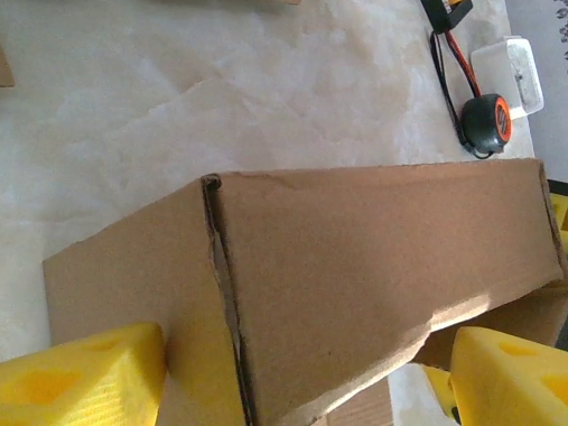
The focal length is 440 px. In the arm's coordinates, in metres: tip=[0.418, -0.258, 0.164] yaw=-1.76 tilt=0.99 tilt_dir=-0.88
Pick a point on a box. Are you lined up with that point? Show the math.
Box: pixel (292, 286)
Spot straight below the gripper: (310, 347)
Offset right in the image ≈ -0.010 m
Offset up in the image ≈ 0.012 m
Image right, in the arm's axes = (cos(yaw), sin(yaw)) = (cos(-1.76), sin(-1.76)) = (-0.188, -0.982)
Image up, in the arm's axes = (-sin(yaw), cos(yaw)) = (0.982, -0.188)
Move = offset right × image right + offset up × image up = -0.010 × (-0.188, -0.982) + 0.012 × (0.982, -0.188) = (0.014, 0.008) m
New position = tip + move = (0.418, -0.258) + (0.014, 0.008) = (0.432, -0.250) m
Distance to move = √(0.014² + 0.008²) = 0.016 m
Lined up (within 0.02 m)? 0.016 < 0.02, so yes
